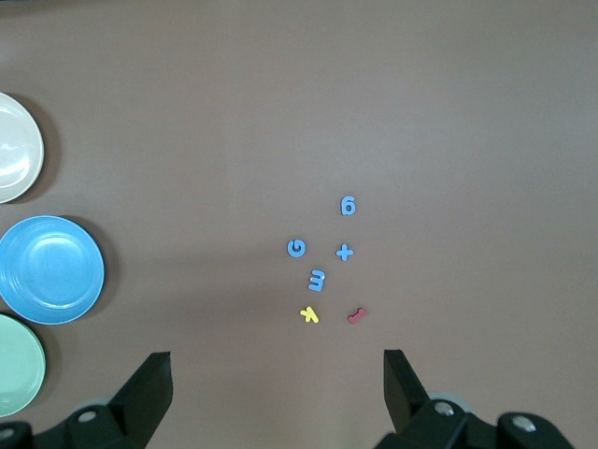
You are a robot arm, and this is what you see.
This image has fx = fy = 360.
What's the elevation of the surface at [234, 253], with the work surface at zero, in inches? 0.0
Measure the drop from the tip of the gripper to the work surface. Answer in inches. 19.5
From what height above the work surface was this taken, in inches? 25.7
